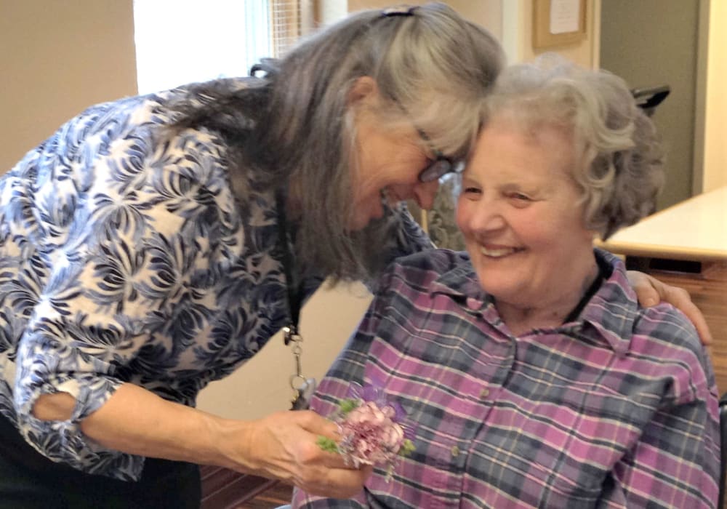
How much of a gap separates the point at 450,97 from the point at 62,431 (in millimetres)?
735

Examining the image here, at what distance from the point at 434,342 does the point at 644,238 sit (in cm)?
117

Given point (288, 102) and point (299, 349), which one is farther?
point (299, 349)

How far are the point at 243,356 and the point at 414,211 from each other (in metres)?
1.99

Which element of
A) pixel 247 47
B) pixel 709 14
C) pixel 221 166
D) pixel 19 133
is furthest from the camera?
pixel 709 14

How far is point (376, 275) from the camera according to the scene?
5.53 ft

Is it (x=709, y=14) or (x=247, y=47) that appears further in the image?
(x=709, y=14)

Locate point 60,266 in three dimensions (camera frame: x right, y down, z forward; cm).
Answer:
(-40, 2, 120)

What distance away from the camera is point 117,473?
1.41 metres

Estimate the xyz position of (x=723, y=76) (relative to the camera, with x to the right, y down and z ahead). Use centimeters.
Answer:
(246, -122, 617)

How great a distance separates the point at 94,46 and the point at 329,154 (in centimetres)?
119

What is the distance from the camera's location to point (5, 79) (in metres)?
2.03

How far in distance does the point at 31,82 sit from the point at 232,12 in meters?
1.10

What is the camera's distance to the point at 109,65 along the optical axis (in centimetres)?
231

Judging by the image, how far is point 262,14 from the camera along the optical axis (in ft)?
10.4

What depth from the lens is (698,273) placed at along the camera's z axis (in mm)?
5484

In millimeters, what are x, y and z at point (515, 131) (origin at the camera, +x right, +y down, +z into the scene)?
(244, -198, 1450)

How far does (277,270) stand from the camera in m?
1.44

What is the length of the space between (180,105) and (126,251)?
10.2 inches

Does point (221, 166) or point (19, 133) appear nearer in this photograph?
point (221, 166)

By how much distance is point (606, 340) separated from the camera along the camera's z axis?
1.46 metres

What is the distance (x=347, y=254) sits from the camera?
1436 mm

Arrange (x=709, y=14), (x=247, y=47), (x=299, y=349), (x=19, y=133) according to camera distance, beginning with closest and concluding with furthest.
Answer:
1. (x=299, y=349)
2. (x=19, y=133)
3. (x=247, y=47)
4. (x=709, y=14)
